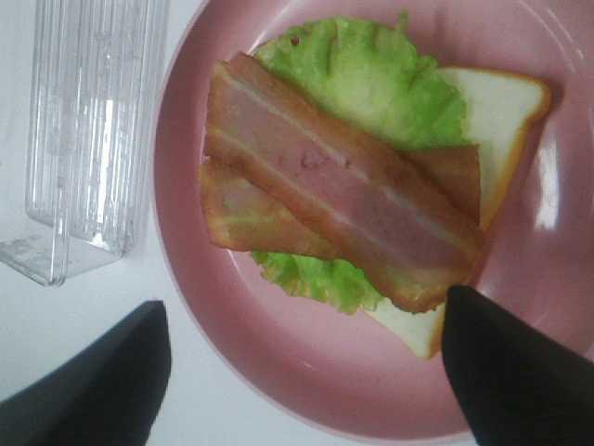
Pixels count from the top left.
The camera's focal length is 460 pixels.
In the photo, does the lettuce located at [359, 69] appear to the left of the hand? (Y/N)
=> N
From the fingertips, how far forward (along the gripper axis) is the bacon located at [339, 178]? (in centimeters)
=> About 6.8 centimeters, forward only.
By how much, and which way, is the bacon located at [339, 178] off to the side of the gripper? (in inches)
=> Best guess: 0.7 inches to the right.
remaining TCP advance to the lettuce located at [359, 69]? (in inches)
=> Something like 3.2 inches.
